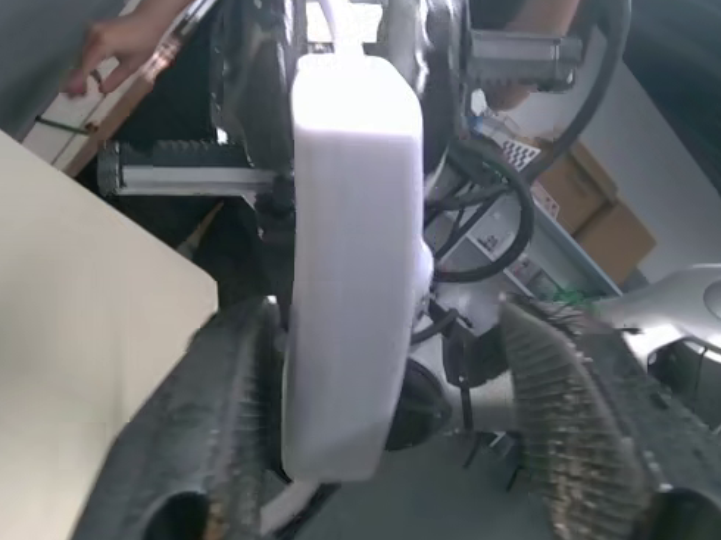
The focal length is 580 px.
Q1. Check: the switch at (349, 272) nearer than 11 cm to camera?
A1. yes

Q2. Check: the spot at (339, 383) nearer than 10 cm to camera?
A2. yes

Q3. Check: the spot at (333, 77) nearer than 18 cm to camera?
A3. yes

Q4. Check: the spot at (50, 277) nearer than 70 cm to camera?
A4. yes

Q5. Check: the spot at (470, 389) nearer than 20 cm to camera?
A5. no

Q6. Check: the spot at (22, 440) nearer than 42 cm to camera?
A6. yes

